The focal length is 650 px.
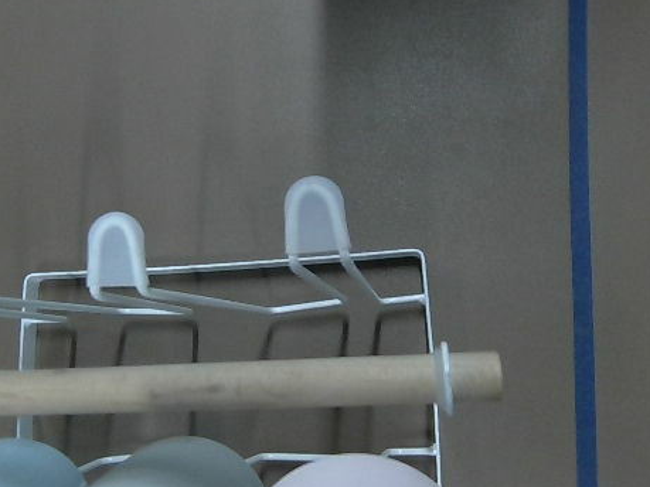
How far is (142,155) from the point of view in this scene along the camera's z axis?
39.1 centimetres

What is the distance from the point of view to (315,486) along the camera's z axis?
17.1 centimetres

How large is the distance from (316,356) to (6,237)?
0.665 ft

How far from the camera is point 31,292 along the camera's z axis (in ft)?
1.243

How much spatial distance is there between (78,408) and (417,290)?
0.682ft

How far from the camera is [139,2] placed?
412 mm

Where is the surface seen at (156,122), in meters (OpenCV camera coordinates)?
(-0.102, -0.073, 0.394)

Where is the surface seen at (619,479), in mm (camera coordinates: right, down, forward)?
(146, 117, 326)

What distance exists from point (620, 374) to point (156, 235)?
26.2 centimetres

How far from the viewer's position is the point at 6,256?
38.9cm

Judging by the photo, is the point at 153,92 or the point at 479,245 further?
the point at 153,92

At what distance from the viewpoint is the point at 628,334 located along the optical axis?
33.9 centimetres

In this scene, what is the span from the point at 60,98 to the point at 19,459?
9.38 inches

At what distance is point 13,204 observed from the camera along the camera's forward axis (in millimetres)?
395

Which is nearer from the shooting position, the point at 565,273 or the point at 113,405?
the point at 113,405

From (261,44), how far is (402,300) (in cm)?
17.6

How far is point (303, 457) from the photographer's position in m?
0.341

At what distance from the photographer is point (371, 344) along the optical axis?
352 millimetres

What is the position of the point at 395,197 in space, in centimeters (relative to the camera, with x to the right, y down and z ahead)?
(3.9, -2.6, 36.8)

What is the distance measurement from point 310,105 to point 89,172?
0.456ft

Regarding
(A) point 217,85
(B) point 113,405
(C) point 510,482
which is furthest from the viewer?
(A) point 217,85

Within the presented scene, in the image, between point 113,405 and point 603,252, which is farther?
point 603,252

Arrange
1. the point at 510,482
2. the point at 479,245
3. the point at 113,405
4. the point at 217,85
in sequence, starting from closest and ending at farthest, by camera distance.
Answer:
the point at 113,405, the point at 510,482, the point at 479,245, the point at 217,85
